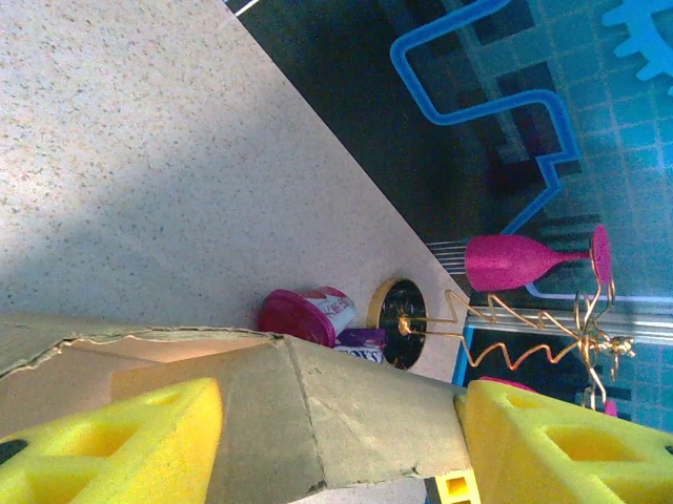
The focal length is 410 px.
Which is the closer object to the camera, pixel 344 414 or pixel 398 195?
pixel 344 414

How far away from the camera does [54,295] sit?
13.14 inches

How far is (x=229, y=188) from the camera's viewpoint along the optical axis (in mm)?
465

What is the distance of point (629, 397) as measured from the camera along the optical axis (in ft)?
2.335

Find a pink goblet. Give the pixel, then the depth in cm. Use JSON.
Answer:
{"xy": [526, 259], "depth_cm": 55.1}

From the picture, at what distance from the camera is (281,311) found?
0.460 metres

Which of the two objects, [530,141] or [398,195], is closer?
[530,141]

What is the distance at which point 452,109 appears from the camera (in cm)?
50.0

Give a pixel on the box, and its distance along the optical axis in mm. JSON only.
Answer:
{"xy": [315, 410], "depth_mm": 119}

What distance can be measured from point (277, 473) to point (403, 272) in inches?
24.91

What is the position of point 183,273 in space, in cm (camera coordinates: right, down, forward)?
(-15.7, 2.3, 41.9)

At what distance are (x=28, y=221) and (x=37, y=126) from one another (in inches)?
3.06

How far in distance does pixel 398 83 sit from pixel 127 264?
1.189ft

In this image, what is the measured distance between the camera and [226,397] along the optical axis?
0.121 m

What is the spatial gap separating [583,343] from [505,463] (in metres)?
0.521

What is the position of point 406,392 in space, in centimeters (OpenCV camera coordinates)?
(3.0, 6.0, 17.5)

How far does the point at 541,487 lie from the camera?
0.060 m

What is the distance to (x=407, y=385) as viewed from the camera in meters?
0.180

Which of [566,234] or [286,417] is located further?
[566,234]
